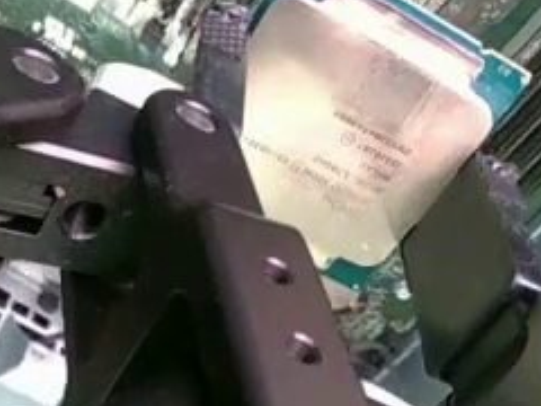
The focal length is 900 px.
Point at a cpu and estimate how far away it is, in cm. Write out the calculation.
Pixel: (366, 125)
Opposite edges: (245, 55), (447, 183)
Apparent span = sqrt((447 - 245)**2 + (183 - 55)**2) = 239 px
Physical span ~ 4.1 cm
Distance = focal length * physical span / apparent span = 900 * 4.1 / 239 = 15.4 cm
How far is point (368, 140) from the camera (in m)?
0.148
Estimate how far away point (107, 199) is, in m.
0.105
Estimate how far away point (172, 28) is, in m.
0.306
